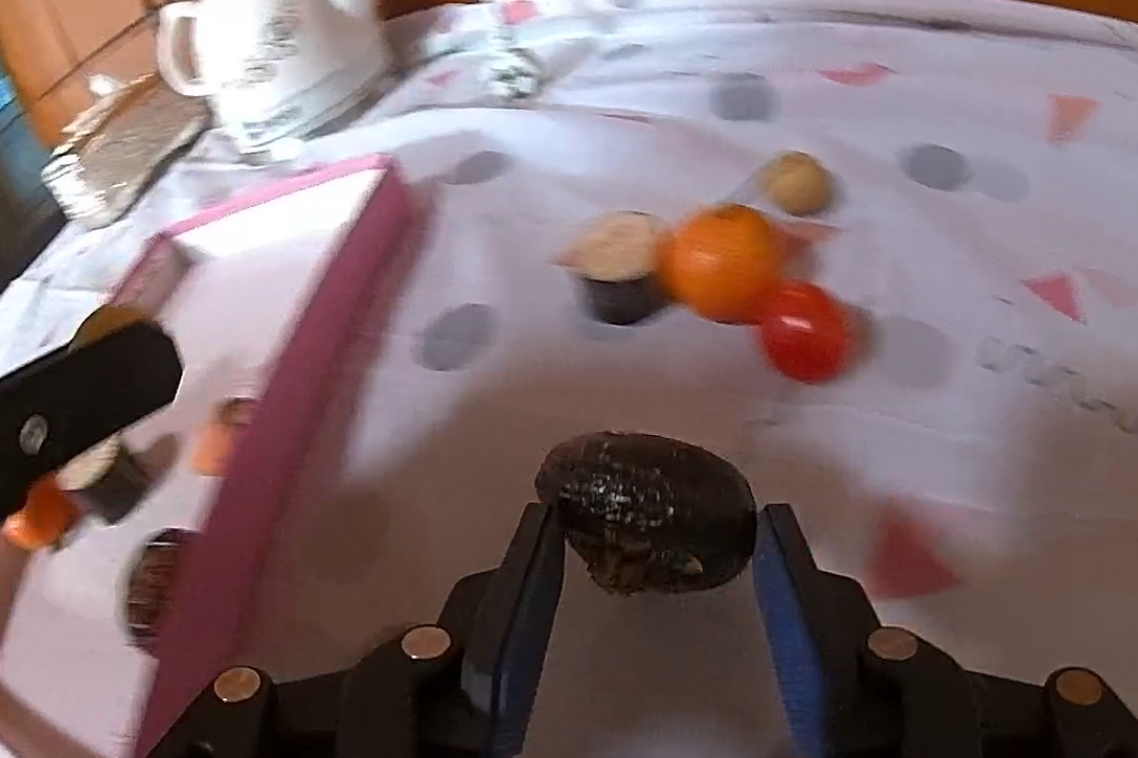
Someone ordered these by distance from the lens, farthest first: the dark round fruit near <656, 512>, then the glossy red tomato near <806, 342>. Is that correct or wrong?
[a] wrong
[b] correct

a

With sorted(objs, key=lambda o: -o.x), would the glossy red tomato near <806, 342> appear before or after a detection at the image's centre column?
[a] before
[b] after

a

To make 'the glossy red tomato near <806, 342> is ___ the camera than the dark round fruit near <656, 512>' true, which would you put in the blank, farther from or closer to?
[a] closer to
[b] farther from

b

